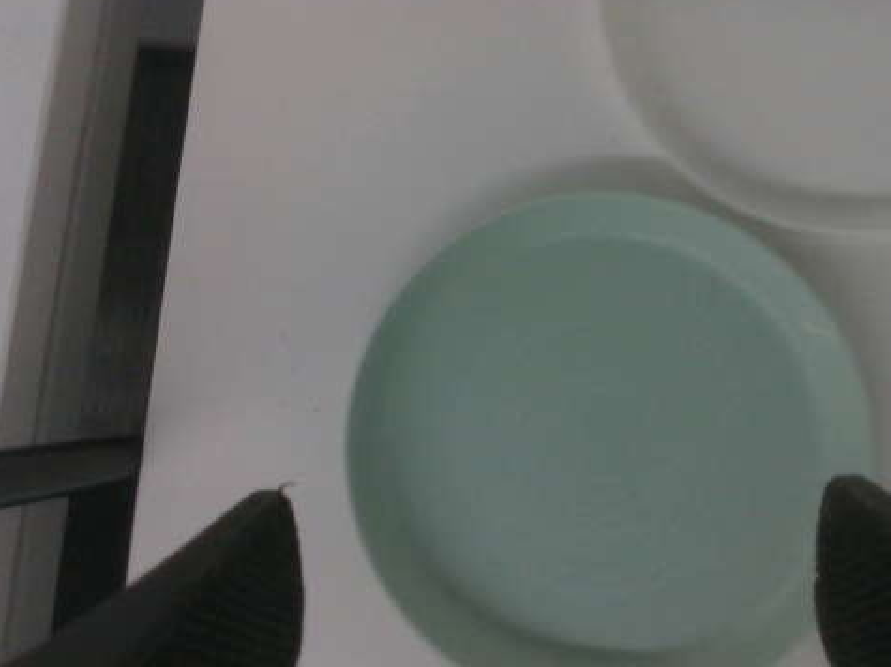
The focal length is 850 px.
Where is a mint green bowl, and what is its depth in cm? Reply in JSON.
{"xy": [610, 429], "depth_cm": 31.3}
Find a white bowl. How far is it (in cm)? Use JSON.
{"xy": [861, 96], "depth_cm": 32.6}
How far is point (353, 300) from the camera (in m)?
0.323
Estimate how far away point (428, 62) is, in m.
0.336
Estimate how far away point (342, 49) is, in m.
0.338
